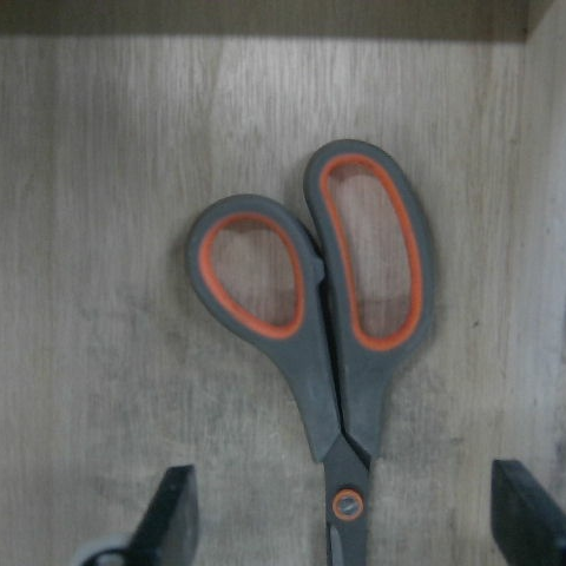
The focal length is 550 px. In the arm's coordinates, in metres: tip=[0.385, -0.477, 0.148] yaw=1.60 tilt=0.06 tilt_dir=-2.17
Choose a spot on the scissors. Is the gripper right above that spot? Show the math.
Scissors: at (330, 360)
Spot straight below the gripper: (340, 452)
Offset right in the image ~ -0.003 m
Offset up in the image ~ 0.031 m
Image right, in the arm's axes = (cos(yaw), sin(yaw)) = (cos(1.60), sin(1.60)) = (-0.029, 1.000)
Image up, in the arm's axes = (-sin(yaw), cos(yaw)) = (-1.000, -0.029)
Move = offset right * image right + offset up * image up = -0.003 * (-0.029, 1.000) + 0.031 * (-1.000, -0.029) = (-0.031, -0.004) m
New position = tip + move = (0.385, -0.477) + (-0.031, -0.004) = (0.354, -0.481) m
Length of the move = sqrt((-0.031)**2 + (-0.004)**2) = 0.031 m
Lined up (within 0.02 m)? 0.031 >= 0.02, so no
